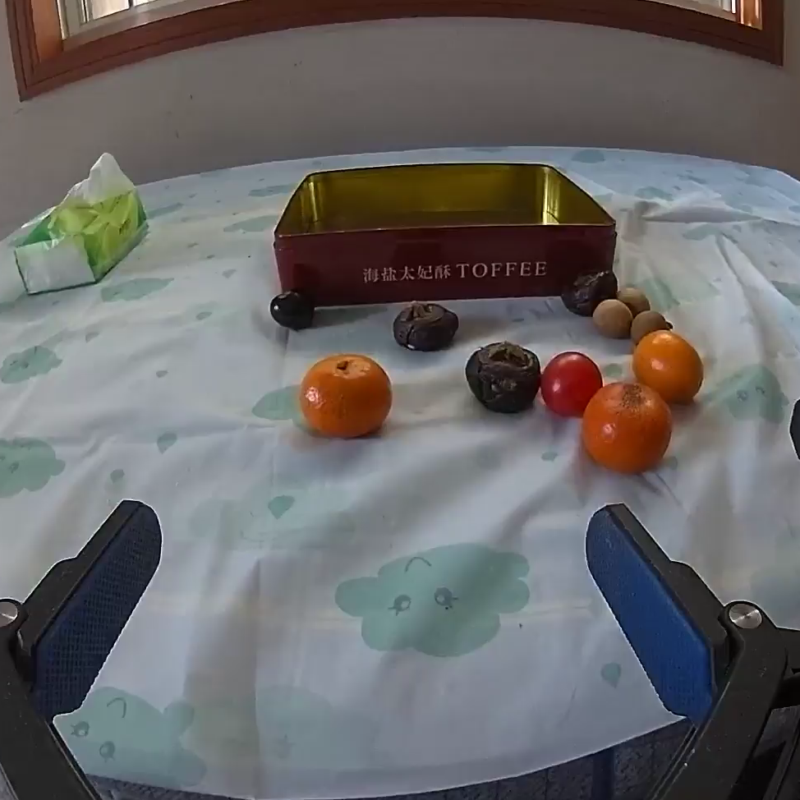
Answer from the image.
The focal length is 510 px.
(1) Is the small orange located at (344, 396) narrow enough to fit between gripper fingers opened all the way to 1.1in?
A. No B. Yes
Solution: A
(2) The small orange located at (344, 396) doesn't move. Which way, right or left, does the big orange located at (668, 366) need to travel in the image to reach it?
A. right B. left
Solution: B
